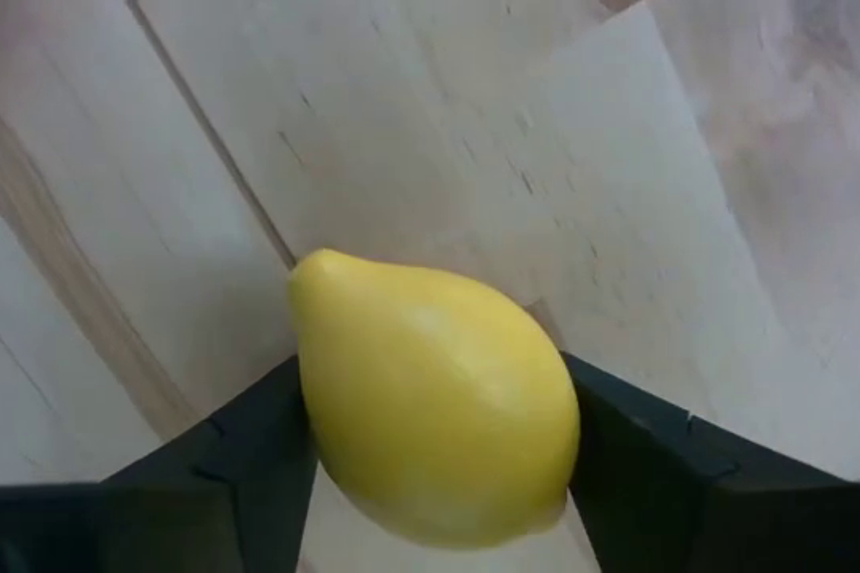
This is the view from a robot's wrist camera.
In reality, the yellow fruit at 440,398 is 4.5 cm wide.
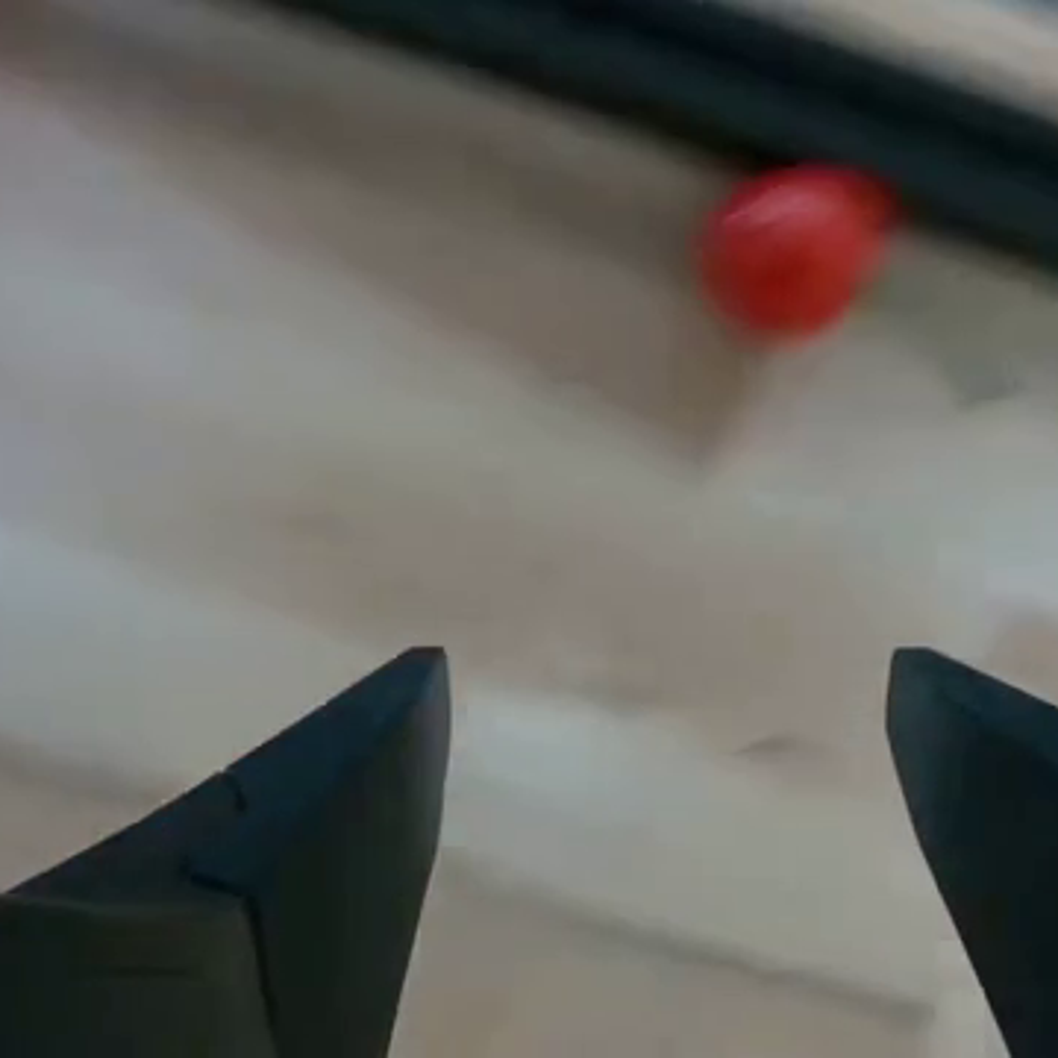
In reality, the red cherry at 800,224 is 3.0 cm wide.
